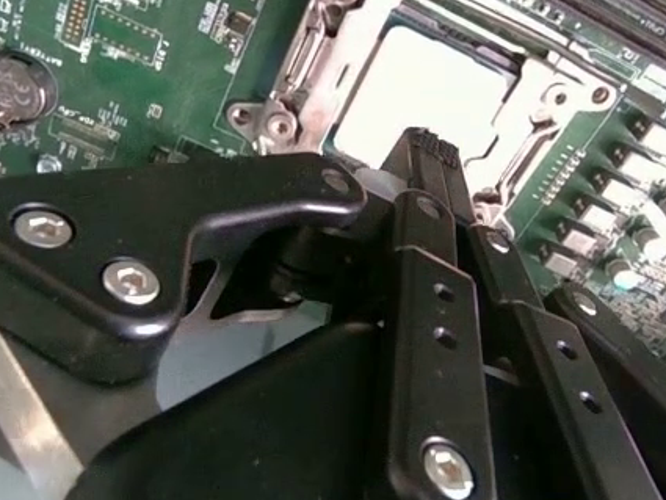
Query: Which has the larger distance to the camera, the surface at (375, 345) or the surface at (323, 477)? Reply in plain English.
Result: The surface at (375, 345), by depth.
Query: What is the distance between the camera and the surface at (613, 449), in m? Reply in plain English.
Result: I'd estimate 0.077 meters.
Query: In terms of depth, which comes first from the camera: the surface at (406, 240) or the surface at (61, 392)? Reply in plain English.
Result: The surface at (61, 392) is closer.
